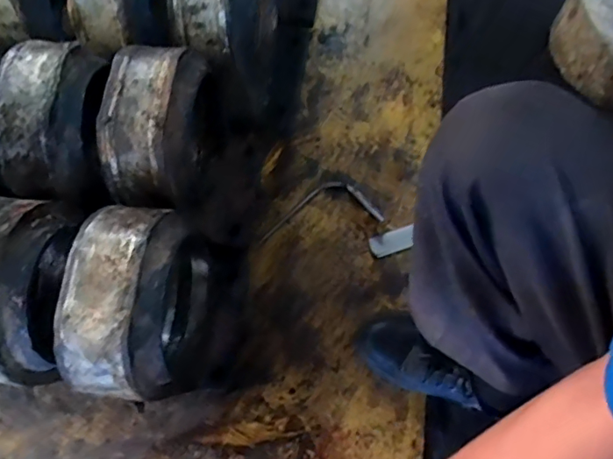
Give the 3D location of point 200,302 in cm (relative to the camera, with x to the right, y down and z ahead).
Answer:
(-14.8, 10.2, 68.6)

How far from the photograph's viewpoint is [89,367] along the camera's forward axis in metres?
0.517

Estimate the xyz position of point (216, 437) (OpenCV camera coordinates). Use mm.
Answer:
(-140, 324, 767)

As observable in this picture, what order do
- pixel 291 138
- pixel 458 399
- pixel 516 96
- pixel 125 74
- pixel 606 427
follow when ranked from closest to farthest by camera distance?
pixel 606 427 → pixel 516 96 → pixel 125 74 → pixel 458 399 → pixel 291 138

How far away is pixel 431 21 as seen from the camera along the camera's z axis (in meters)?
1.044

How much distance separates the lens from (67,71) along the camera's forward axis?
610 mm

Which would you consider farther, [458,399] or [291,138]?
[291,138]

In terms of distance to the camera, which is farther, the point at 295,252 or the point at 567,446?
the point at 295,252

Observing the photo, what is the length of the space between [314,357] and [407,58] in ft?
2.077

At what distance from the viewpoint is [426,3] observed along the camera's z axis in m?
1.072

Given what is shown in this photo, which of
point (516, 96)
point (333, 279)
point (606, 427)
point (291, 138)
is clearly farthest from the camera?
point (291, 138)

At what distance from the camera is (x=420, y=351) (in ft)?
2.404

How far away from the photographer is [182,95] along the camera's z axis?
23.50 inches

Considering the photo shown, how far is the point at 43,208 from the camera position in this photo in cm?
59.7

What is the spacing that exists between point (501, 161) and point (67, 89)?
20.30 inches

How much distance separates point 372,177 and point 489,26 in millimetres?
395

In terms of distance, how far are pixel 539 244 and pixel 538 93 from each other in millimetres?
116

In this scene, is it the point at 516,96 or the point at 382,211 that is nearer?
the point at 516,96

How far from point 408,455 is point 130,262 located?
0.509m

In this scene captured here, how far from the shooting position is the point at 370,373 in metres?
0.782

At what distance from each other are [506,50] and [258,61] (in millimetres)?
517

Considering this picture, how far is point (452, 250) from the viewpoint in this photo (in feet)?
1.501

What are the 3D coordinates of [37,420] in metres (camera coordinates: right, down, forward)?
(-0.432, 0.306, 0.791)
